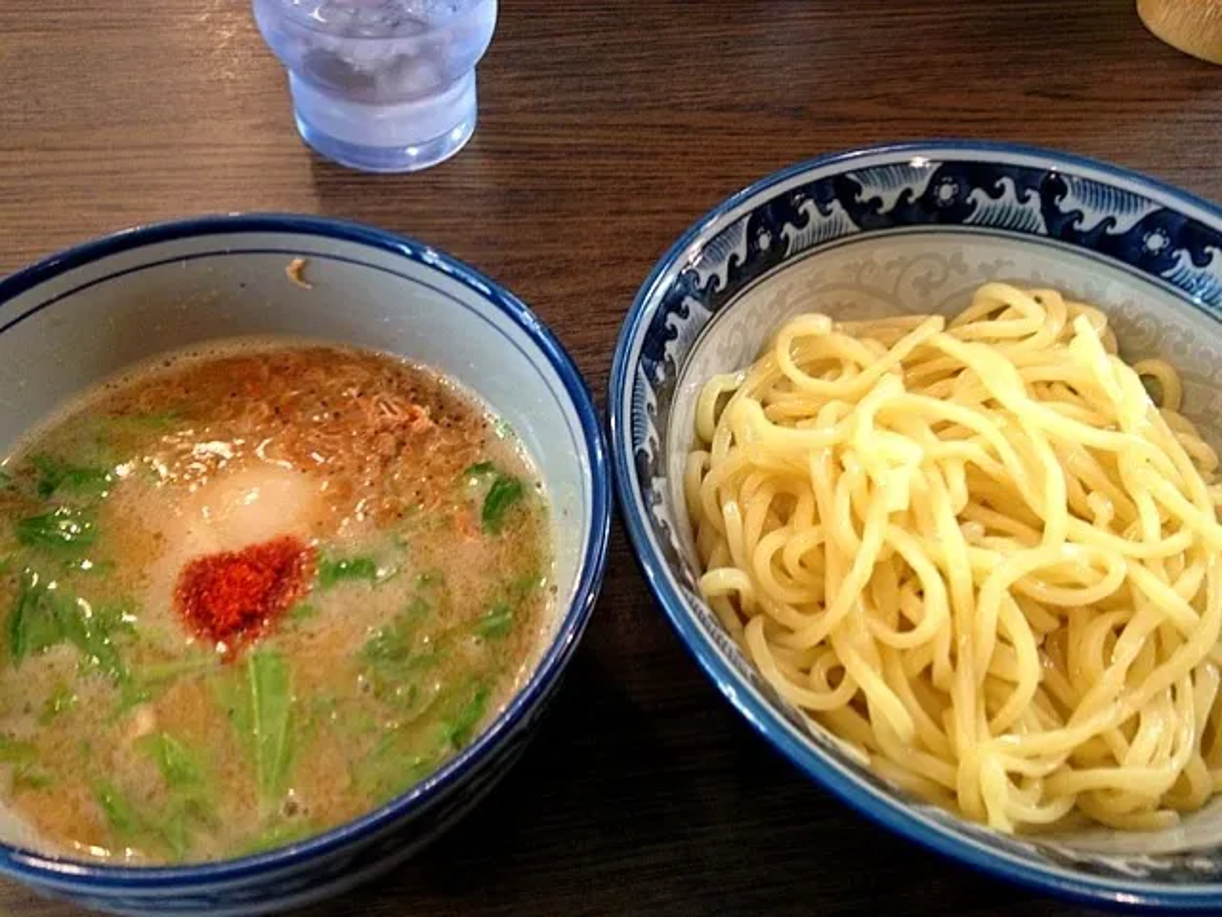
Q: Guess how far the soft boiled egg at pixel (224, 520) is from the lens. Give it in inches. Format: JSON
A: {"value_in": 17.1}
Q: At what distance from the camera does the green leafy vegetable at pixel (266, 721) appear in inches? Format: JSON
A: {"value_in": 15.6}
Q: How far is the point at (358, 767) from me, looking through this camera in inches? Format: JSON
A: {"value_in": 15.4}
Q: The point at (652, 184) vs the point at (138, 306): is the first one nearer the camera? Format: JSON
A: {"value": false}
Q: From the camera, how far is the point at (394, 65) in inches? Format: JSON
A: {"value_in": 22.3}
